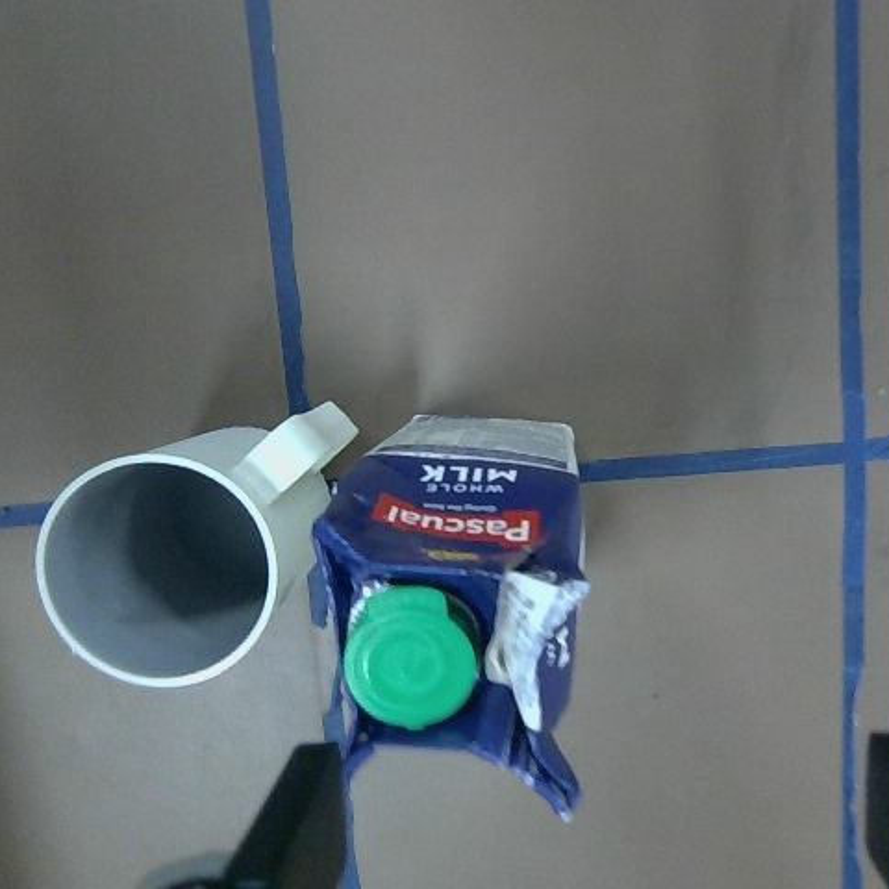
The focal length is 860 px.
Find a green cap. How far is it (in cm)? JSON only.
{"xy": [410, 658], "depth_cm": 19.2}
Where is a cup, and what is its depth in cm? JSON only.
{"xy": [171, 550], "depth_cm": 37.4}
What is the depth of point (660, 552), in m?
0.39
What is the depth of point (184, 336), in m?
0.38
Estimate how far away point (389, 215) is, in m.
0.37
